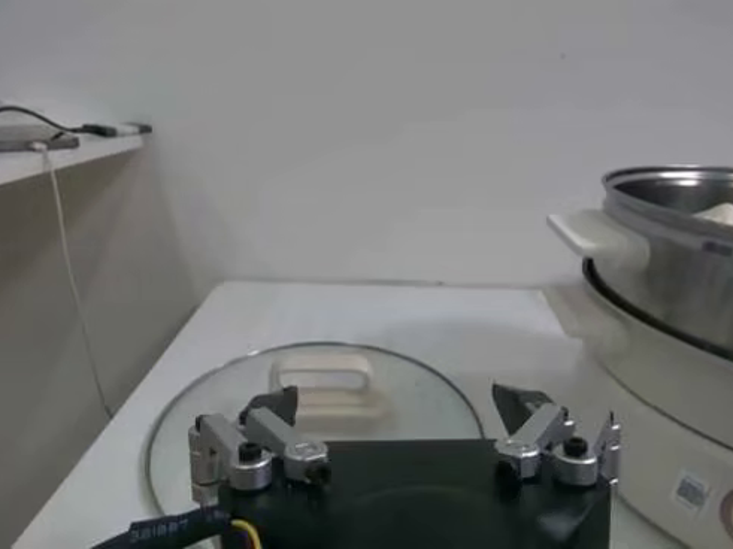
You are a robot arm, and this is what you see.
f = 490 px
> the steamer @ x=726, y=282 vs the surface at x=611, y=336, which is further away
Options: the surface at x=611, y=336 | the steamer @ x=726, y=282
the surface at x=611, y=336
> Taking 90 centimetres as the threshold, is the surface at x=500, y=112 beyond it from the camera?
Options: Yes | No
No
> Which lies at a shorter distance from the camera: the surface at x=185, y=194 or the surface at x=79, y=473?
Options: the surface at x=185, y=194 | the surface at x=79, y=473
the surface at x=79, y=473
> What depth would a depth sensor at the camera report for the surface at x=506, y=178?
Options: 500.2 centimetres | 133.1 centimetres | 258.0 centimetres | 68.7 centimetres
68.7 centimetres
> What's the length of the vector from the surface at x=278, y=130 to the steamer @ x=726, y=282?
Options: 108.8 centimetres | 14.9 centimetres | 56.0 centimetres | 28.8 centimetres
56.0 centimetres
